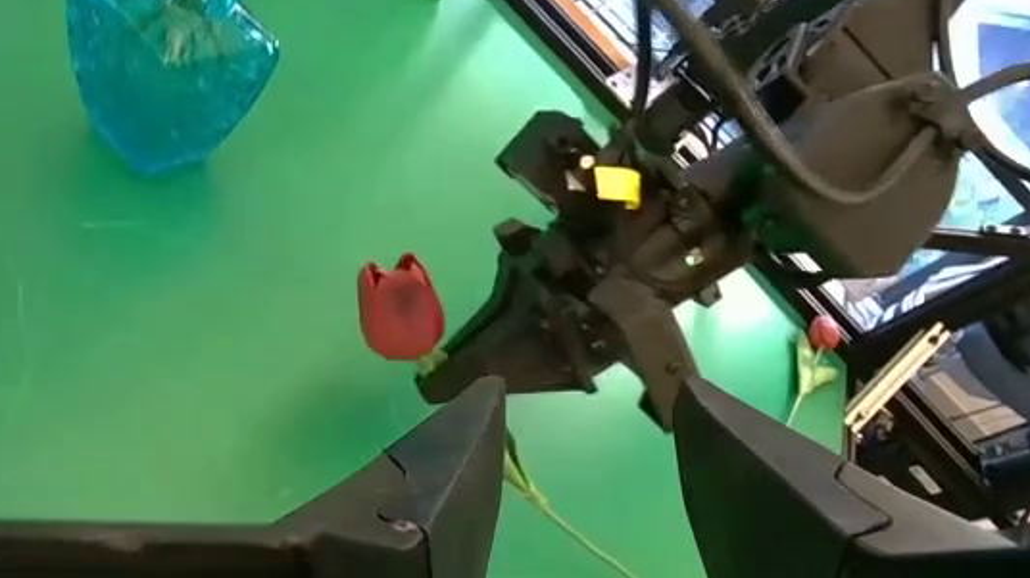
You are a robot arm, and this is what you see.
Prompt: With x increasing rightward, is the step dx from the blue vase to the image centre positive?
Options: no | yes
Response: yes

Prompt: If you were moving the blue vase instead, would you move it left or right, as the camera sees it, to put it dead centre?
Options: right | left
Response: right

